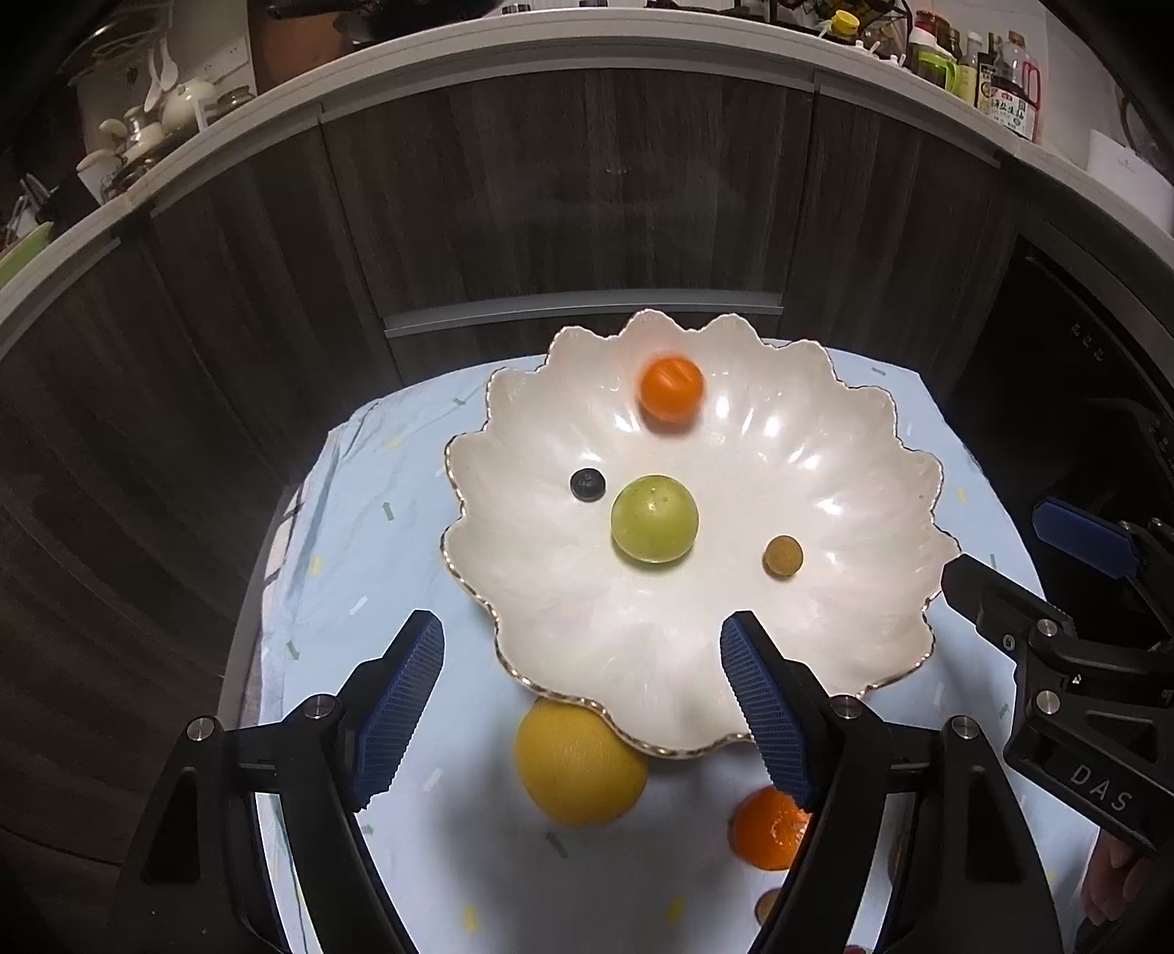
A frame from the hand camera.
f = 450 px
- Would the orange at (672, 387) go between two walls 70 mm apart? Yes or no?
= yes
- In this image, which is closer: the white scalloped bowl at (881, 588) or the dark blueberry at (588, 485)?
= white scalloped bowl
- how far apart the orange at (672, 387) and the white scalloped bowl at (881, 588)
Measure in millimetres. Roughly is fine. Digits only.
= 178
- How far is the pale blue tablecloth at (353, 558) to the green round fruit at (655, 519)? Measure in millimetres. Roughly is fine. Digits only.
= 194
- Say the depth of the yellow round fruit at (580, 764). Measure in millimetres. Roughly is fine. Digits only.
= 153
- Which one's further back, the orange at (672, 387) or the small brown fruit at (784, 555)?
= orange
